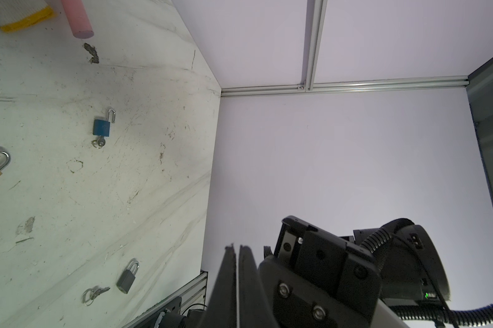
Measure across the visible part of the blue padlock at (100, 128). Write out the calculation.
Physical size ~ 6.7 cm
Endpoints: (94, 146), (109, 108)
Apparent size = sqrt((109 - 94)**2 + (146 - 108)**2) = 41 px
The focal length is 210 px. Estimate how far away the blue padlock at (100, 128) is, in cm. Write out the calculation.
Distance from the camera = focal length * physical size / apparent size = 210 * 6.7 / 41 = 34.3 cm
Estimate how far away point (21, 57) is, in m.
0.252
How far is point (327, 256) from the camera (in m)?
0.139
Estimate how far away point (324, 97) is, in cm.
89.4
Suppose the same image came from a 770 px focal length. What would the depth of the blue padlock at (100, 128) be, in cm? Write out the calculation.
Distance from the camera = focal length * physical size / apparent size = 770 * 6.7 / 41 = 125.8 cm
